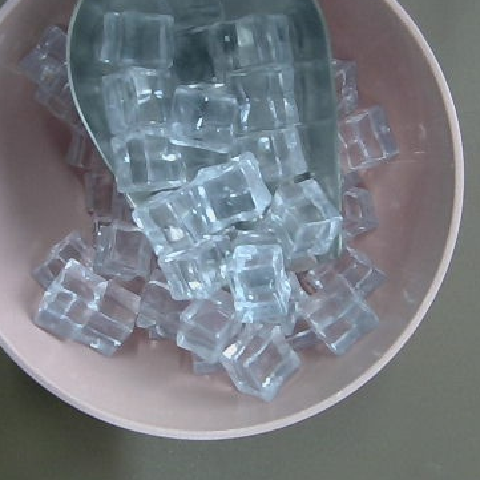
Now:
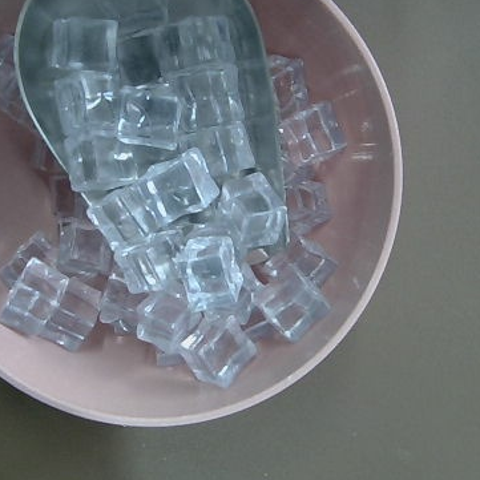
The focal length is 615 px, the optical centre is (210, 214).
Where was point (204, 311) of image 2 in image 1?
[248, 322]
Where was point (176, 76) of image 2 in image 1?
[229, 76]
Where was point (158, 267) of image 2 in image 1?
[205, 275]
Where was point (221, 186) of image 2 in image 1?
[273, 192]
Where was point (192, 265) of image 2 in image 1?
[240, 273]
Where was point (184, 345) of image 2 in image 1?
[226, 354]
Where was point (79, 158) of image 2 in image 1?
[126, 159]
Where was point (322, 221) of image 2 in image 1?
[367, 229]
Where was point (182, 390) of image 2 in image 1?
[221, 401]
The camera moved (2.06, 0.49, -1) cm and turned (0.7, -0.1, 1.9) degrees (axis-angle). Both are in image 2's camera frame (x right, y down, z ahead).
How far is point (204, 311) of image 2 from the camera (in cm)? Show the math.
Same point in image 1: (248, 322)
Lens distortion: small
Without the rotation = (248, 322) rotated by (-0.7, 0.1, -1.9) degrees = (253, 328)
Parallax in x = 253 − 204 = 49 px
Pixels from centre = 253 − 210 = 43 px
Depth = (focal length × move right − pixels from centre × move ahead) ÷ parallax = (615 × 2.06 − 43 × (-1)) ÷ 49 = (1266.9 − (-43)) ÷ 49 = 1309.9 ÷ 49 = 26.7 cm
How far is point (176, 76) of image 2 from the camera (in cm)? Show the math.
Same point in image 1: (229, 76)
Lens distortion: small
Without the rotation = (229, 76) rotated by (-0.7, 0.1, -1.9) degrees = (226, 83)
Parallax in x = 226 − 176 = 50 px
Pixels from centre = 226 − 210 = 16 px
Depth = (focal length × move right − pixels from centre × move ahead) ÷ parallax = (615 × 2.06 − 16 × (-1)) ÷ 50 = (1266.9 − (-16)) ÷ 50 = 1282.9 ÷ 50 = 25.7 cm
